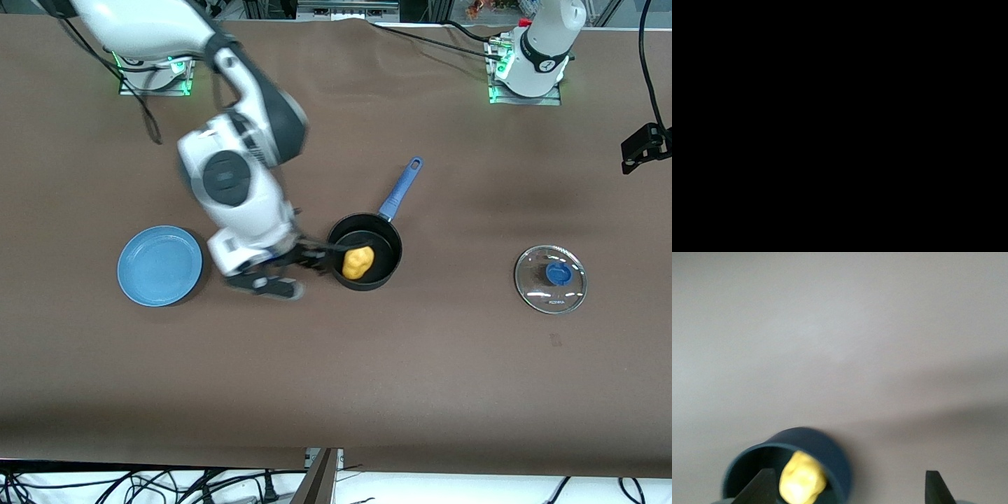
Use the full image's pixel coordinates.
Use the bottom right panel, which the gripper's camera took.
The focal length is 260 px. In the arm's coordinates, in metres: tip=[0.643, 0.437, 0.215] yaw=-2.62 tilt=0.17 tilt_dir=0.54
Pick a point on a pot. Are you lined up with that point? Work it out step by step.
Pot: at (835, 469)
Going straight down, the gripper lands at: (886, 406)
Gap right in the picture ≈ -0.062 m
Gap up in the picture ≈ -0.074 m
Picture right, in the arm's axes = (cos(yaw), sin(yaw)) = (cos(-2.62), sin(-2.62)) = (-0.867, -0.498)
Picture up, in the arm's axes = (-sin(yaw), cos(yaw)) = (0.498, -0.867)
Move = gap right · picture right + gap up · picture up = -0.062 · (-0.867, -0.498) + (-0.074) · (0.498, -0.867) = (0.017, 0.095) m
Target = tip + move = (0.643, 0.437) + (0.017, 0.095) = (0.660, 0.532) m
Distance to move = √(0.017² + 0.095²) = 0.097 m
Lined up (within 0.02 m)? 0.097 ≥ 0.02, so no
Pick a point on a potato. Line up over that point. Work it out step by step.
Potato: at (804, 479)
Going straight down, the gripper lands at: (886, 406)
Gap right in the picture ≈ -0.110 m
Gap up in the picture ≈ -0.093 m
Picture right, in the arm's axes = (cos(yaw), sin(yaw)) = (cos(-2.62), sin(-2.62)) = (-0.867, -0.498)
Picture up, in the arm's axes = (-sin(yaw), cos(yaw)) = (0.498, -0.867)
Move = gap right · picture right + gap up · picture up = -0.110 · (-0.867, -0.498) + (-0.093) · (0.498, -0.867) = (0.049, 0.135) m
Target = tip + move = (0.643, 0.437) + (0.049, 0.135) = (0.692, 0.572) m
Distance to move = √(0.049² + 0.135²) = 0.144 m
Lined up before moving (within 0.02 m)? 0.144 ≥ 0.02, so no
